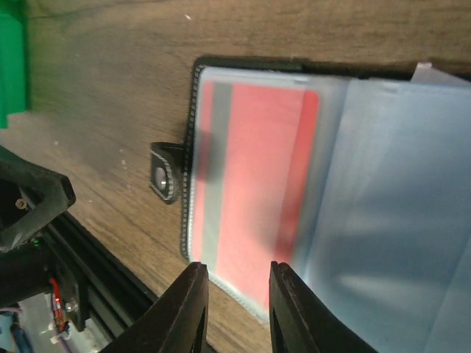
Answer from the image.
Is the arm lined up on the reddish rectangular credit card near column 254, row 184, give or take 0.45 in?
no
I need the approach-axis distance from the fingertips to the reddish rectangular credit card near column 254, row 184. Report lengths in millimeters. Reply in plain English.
Along where the gripper points, the separation between its tips and the reddish rectangular credit card near column 254, row 184 is 27 mm.
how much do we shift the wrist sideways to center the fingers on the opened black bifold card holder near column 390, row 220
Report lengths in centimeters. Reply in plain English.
The left/right displacement of the opened black bifold card holder near column 390, row 220 relative to the tool tip is 4.1 cm to the right.
